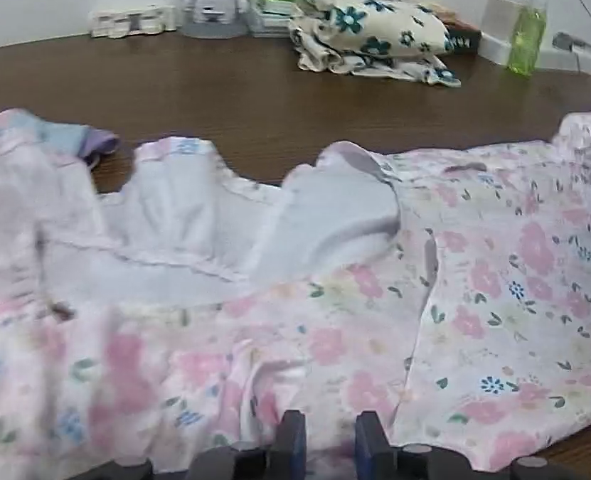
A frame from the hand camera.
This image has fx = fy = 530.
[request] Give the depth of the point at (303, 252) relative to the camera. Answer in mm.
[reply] 240mm.
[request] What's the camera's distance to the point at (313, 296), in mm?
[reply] 216mm.
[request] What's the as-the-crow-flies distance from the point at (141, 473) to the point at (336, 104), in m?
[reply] 0.379m.
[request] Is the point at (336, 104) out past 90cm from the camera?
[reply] Nope.
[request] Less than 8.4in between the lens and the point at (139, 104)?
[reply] Nope.
